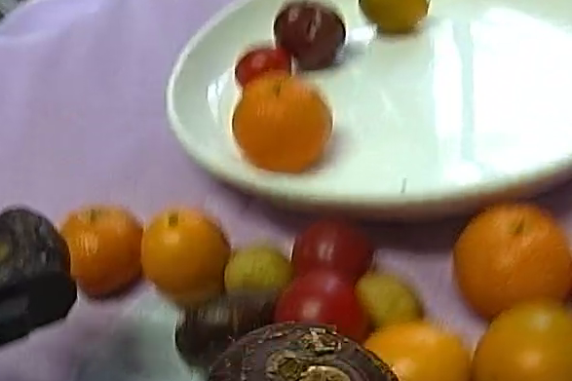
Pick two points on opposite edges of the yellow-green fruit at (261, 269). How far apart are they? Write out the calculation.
Real size ≈ 2.6 cm
Endpoints: (225, 269), (291, 269)
Apparent size = 291 - 225 = 66 px
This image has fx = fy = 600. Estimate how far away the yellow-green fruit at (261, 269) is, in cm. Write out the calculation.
Distance = focal length · real size / apparent size = 600 · 2.6 / 66 = 23.6 cm
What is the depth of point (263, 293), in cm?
20.6
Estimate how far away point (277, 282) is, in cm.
22.6
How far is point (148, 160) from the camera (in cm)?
32.6
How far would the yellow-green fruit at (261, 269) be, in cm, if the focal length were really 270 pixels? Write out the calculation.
Distance = focal length · real size / apparent size = 270 · 2.6 / 66 = 10.6 cm
